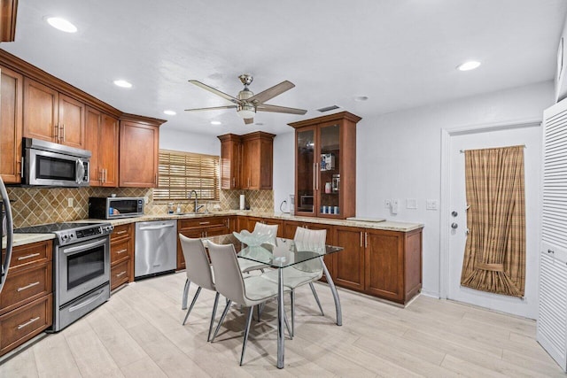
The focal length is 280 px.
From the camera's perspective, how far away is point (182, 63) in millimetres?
2441

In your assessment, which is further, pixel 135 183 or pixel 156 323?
pixel 135 183

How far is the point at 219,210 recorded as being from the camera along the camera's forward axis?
5.46m

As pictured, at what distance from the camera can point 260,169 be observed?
5.28 meters

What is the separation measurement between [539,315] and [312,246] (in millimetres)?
2067

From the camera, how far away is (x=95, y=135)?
11.5 feet

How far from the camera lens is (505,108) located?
3039mm

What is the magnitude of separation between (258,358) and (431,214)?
267 cm

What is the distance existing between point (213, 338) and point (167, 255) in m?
2.17

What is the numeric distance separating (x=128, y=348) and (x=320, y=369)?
158 cm

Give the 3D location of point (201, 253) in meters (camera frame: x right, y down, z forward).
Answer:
(-0.71, 0.56, 2.41)

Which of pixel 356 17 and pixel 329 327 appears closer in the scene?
pixel 356 17

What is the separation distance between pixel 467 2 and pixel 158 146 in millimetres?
4103

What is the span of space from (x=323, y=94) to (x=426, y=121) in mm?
1445

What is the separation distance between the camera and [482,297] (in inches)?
126

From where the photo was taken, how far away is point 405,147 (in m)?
3.78

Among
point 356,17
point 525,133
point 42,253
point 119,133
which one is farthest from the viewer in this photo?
point 119,133

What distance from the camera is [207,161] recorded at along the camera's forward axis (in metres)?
5.45

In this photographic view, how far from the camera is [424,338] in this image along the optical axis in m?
2.50

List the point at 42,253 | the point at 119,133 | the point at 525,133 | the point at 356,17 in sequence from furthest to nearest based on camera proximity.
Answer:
the point at 119,133 → the point at 525,133 → the point at 42,253 → the point at 356,17

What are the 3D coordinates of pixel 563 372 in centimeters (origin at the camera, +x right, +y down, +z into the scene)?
(205, 135, 205)

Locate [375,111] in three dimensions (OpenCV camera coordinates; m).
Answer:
(1.27, -1.07, 3.88)
